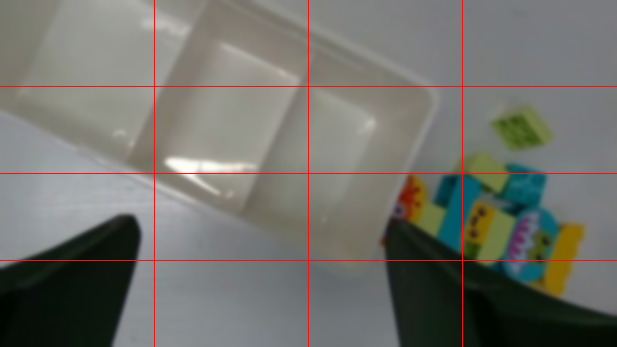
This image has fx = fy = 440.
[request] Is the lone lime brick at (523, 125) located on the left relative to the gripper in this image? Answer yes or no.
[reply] no
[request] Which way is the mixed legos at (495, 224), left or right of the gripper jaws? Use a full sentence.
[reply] To grasp the mixed legos at (495, 224), the jaws have to slide right.
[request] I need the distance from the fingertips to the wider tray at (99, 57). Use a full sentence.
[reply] The gap from the gripper tips to the wider tray at (99, 57) is around 11.3 inches.
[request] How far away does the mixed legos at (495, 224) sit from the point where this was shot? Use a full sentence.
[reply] The mixed legos at (495, 224) sits 13.9 inches from the camera.
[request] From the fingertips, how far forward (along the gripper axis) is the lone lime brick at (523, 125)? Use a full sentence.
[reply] Moving straight along its axis, the tool tip reaches the level of the lone lime brick at (523, 125) after 7.1 inches.
